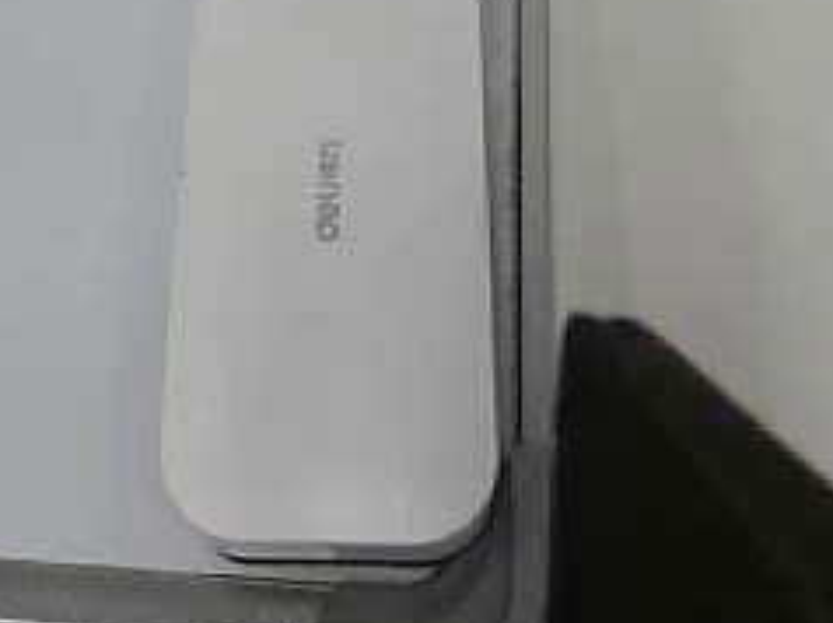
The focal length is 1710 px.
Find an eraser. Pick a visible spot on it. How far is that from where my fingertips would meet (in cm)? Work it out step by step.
Where the fingertips would meet: pixel (180, 440), depth: about 12.1 cm
Eraser: pixel (334, 257), depth: about 33.5 cm
Forward = object depth - fingertip depth = 33.5 - 12.1 = 21.4 cm
Right of the fingertips: about 2.8 cm
Down from the fingertips: about 0.9 cm
Total distance = sqrt(forward^2 + right^2 + down^2) = sqrt(21.4^2 + 2.8^2 + 0.9^2) = 21.6 cm
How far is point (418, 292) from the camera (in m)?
0.330
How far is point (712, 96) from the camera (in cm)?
38.8
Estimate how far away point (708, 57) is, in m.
0.395
